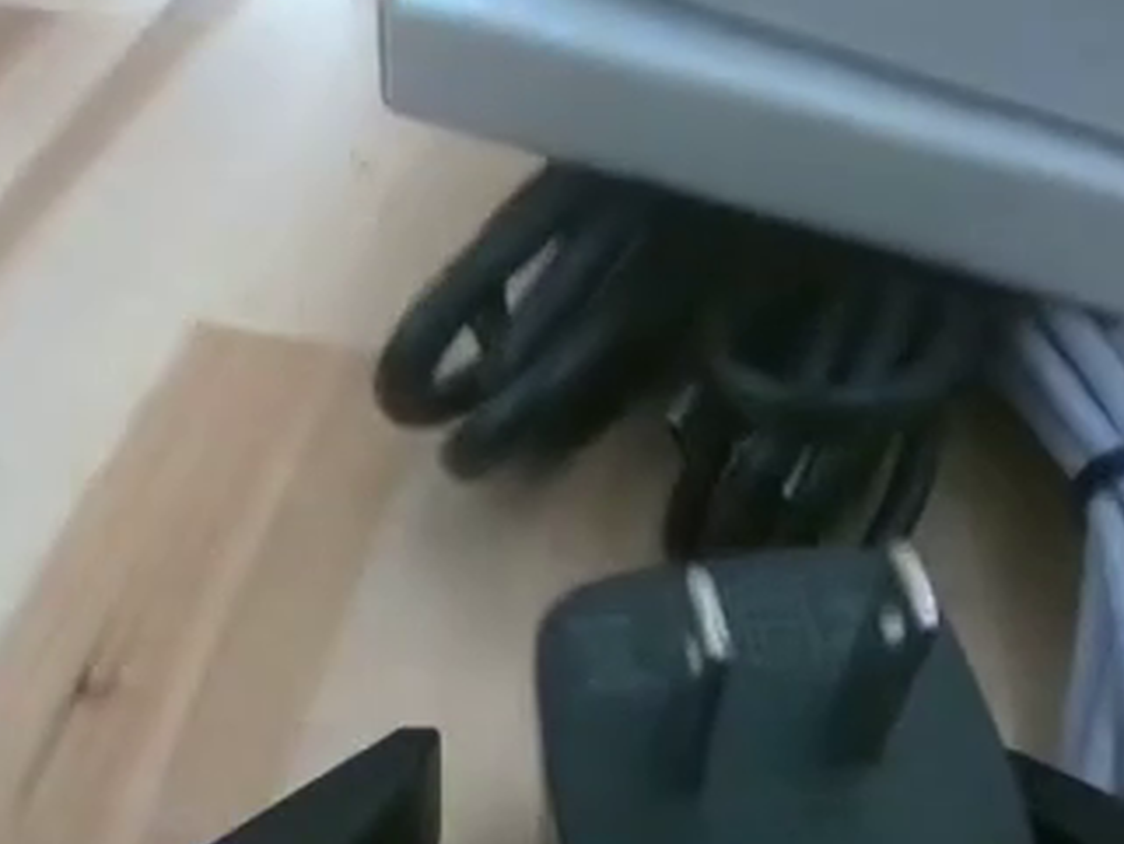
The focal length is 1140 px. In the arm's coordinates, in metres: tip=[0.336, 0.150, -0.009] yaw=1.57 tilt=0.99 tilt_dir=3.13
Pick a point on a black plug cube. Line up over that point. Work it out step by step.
Black plug cube: at (789, 810)
Where the gripper would land: (690, 765)
Error right in the image ~ 0.002 m
Error up in the image ~ -0.018 m
Image right, in the arm's axes = (cos(yaw), sin(yaw)) = (cos(1.57), sin(1.57)) = (0.001, 1.000)
Image up, in the arm's axes = (-sin(yaw), cos(yaw)) = (-1.000, 0.001)
Move = error right * image right + error up * image up = 0.002 * (0.001, 1.000) + (-0.018) * (-1.000, 0.001) = (0.018, 0.002) m
New position = tip + move = (0.336, 0.150) + (0.018, 0.002) = (0.354, 0.152) m
Distance to move = sqrt(0.018**2 + 0.002**2) = 0.018 m
Lined up to begin with (within 0.02 m)? 0.018 < 0.02, so yes
